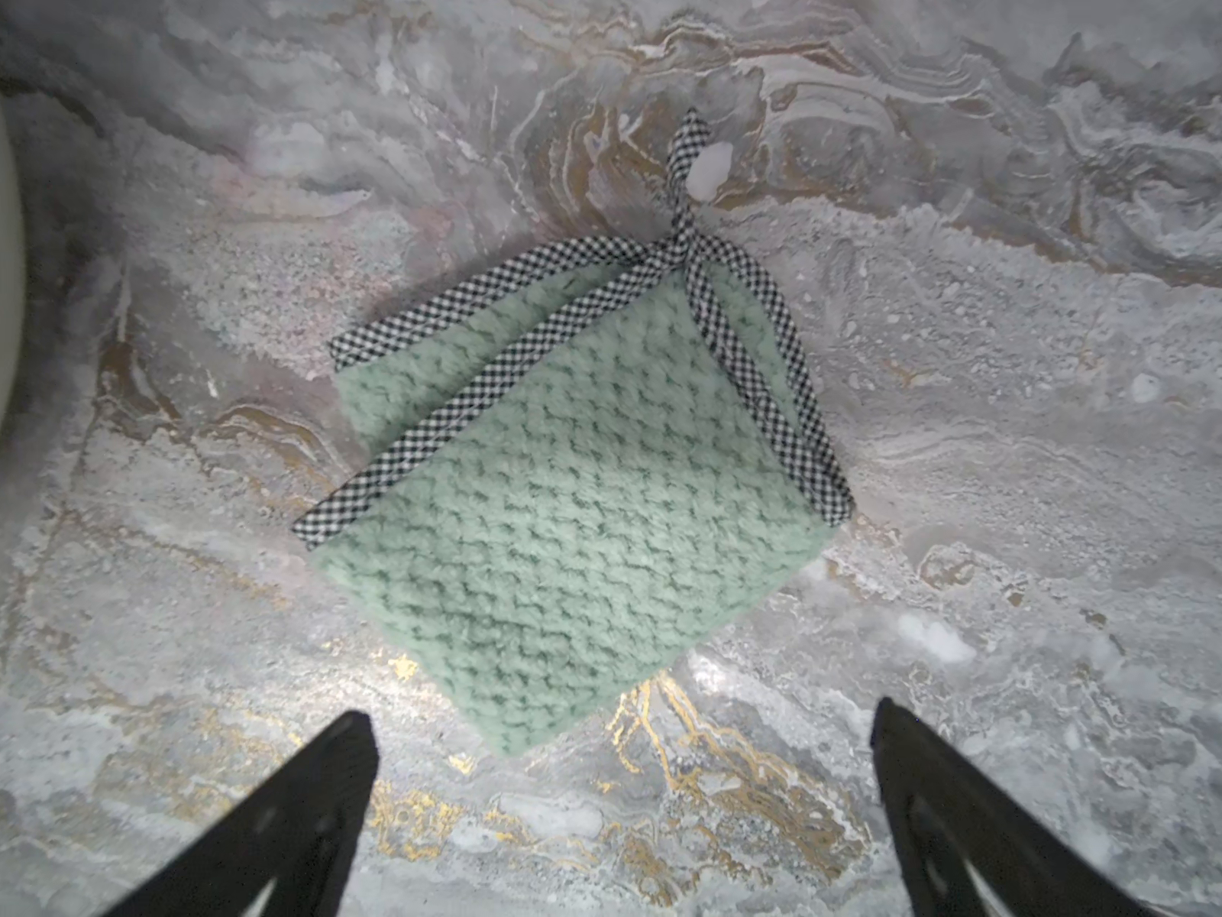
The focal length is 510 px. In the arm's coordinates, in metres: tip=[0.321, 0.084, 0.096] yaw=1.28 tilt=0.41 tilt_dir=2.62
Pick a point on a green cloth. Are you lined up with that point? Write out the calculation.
Green cloth: pixel (608, 517)
Spot straight below the gripper: (610, 601)
Gap right in the picture ~ -0.001 m
Gap up in the picture ~ 0.027 m
Picture right, in the arm's axes = (cos(yaw), sin(yaw)) = (cos(1.28), sin(1.28)) = (0.287, 0.958)
Picture up, in the arm's axes = (-sin(yaw), cos(yaw)) = (-0.958, 0.287)
Move = gap right * picture right + gap up * picture up = -0.001 * (0.287, 0.958) + 0.027 * (-0.958, 0.287) = (-0.026, 0.007) m
Target = tip + move = (0.321, 0.084) + (-0.026, 0.007) = (0.295, 0.091) m
Distance to move = sqrt((-0.026)**2 + 0.007**2) = 0.027 m
Lined up (within 0.02 m)? 0.027 >= 0.02, so no
